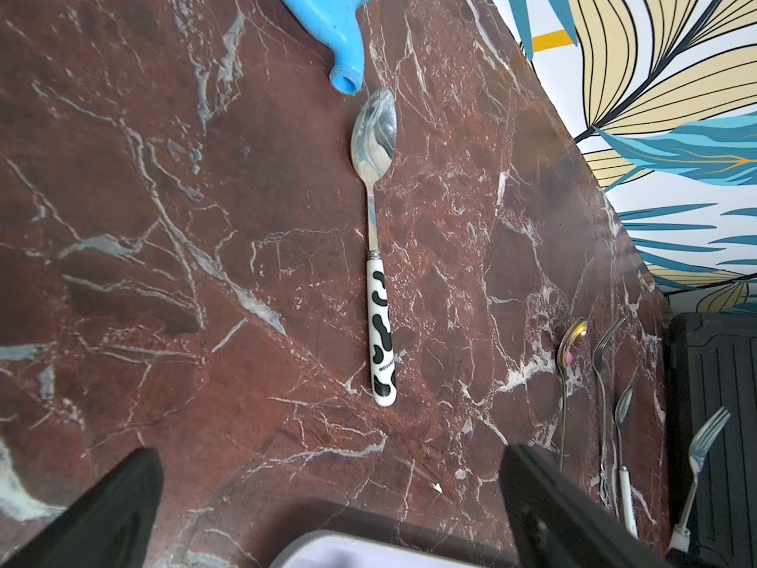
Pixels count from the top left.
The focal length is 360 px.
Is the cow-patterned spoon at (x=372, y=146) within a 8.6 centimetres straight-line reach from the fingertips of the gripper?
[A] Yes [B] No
[B] No
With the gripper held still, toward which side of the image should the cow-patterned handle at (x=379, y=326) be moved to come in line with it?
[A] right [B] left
[B] left
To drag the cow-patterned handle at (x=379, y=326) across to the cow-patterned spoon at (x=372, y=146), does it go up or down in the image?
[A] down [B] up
[B] up
